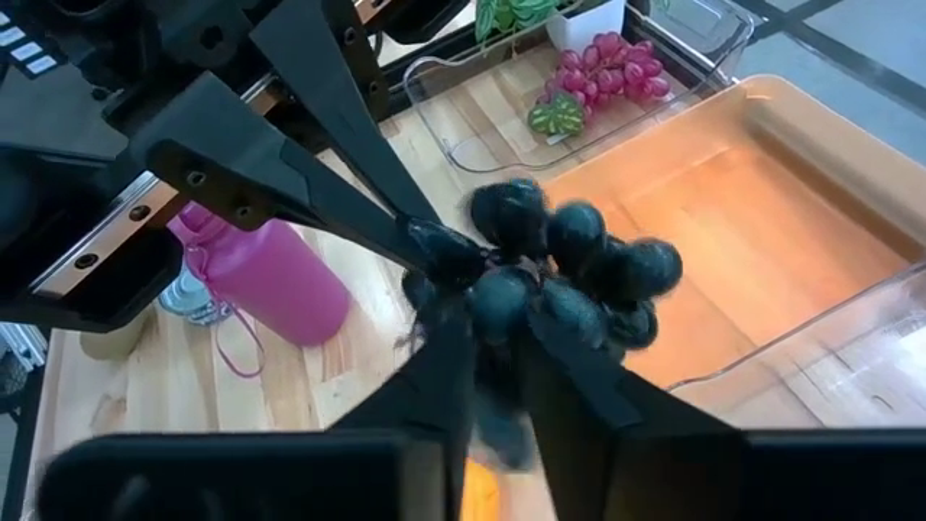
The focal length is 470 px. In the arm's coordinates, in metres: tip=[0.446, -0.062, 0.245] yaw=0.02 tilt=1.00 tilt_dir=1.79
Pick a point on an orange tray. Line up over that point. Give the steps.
Orange tray: pixel (753, 233)
Spot straight below the gripper: (504, 336)
Offset right in the picture ≈ 0.155 m
Offset up in the picture ≈ 0.181 m
Picture right, in the arm's axes = (cos(yaw), sin(yaw)) = (cos(0.02), sin(0.02)) = (1.000, 0.020)
Picture up, in the arm's axes = (-sin(yaw), cos(yaw)) = (-0.020, 1.000)
Move = offset right × picture right + offset up × picture up = 0.155 × (1.000, 0.020) + 0.181 × (-0.020, 1.000) = (0.151, 0.184) m
Goal = tip + move = (0.446, -0.062) + (0.151, 0.184) = (0.597, 0.122) m
Distance to move = √(0.151² + 0.184²) = 0.238 m
Already lined up (within 0.02 m)? 0.238 ≥ 0.02, so no
